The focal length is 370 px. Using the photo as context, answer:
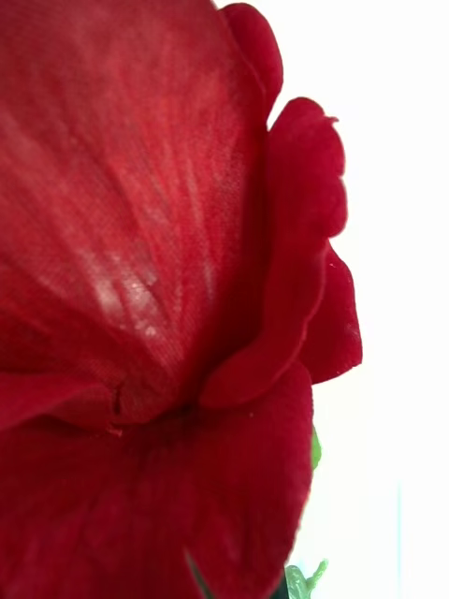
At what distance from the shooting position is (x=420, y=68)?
0.920ft

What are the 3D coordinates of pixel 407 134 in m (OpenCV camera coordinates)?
(0.145, -0.129, 0.282)

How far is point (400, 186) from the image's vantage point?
0.284 metres

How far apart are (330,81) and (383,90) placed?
0.156 ft

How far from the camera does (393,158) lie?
0.280 meters

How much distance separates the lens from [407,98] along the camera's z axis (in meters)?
0.279

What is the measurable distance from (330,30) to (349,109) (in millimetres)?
52

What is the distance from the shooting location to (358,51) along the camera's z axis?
26.0 cm

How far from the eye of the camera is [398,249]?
0.289 metres

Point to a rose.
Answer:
(151, 300)

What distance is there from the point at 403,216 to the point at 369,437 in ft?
0.587

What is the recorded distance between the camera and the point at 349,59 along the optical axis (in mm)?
258

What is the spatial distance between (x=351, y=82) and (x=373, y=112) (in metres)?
0.028

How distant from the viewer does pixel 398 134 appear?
0.916 feet

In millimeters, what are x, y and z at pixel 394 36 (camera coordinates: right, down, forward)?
(129, -195, 269)
